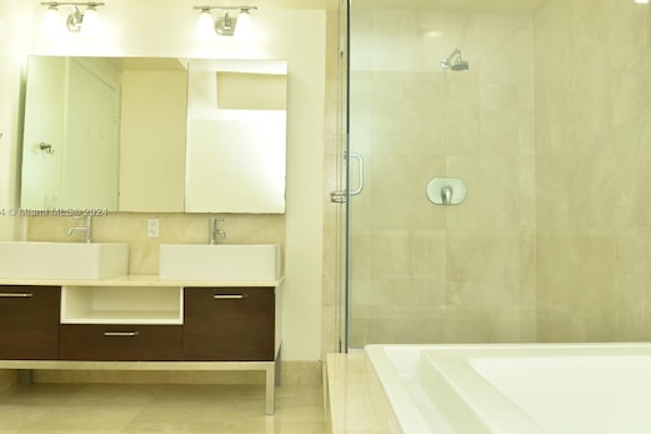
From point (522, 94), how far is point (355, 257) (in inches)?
41.7

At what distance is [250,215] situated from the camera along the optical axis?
3.02 meters

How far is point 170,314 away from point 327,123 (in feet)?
4.67

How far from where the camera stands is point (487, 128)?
215 centimetres

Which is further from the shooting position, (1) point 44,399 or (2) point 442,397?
(1) point 44,399

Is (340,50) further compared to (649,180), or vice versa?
(340,50)

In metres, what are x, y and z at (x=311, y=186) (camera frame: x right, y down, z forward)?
(-0.08, -0.18, 3.03)

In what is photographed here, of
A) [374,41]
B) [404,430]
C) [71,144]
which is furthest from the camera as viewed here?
[71,144]

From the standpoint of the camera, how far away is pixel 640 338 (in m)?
1.72

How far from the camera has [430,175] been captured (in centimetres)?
208

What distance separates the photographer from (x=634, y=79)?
183 cm

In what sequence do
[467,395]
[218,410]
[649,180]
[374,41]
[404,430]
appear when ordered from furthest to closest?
[218,410] → [374,41] → [649,180] → [467,395] → [404,430]

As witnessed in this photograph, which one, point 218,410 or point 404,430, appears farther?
point 218,410

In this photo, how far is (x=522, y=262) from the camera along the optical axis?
2.15 meters

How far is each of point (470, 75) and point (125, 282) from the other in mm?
1906

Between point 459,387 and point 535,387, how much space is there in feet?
1.15

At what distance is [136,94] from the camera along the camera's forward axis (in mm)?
2988

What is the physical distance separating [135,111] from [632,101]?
8.41 ft

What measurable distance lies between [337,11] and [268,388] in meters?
2.18

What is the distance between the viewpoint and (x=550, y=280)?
2.15 meters

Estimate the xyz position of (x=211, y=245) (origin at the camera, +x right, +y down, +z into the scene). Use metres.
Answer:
(-0.59, 0.15, 2.61)

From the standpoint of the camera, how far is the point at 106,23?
3081mm

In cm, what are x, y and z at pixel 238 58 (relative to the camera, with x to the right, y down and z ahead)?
(-53, -96, 304)
